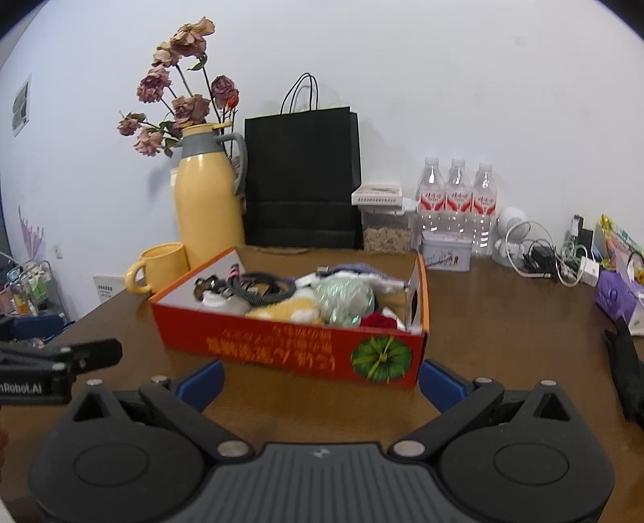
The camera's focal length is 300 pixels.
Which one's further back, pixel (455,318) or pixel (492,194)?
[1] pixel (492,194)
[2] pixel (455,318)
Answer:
1
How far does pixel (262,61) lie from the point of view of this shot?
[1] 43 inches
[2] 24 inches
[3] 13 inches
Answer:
2
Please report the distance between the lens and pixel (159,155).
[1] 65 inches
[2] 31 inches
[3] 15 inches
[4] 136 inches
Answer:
2
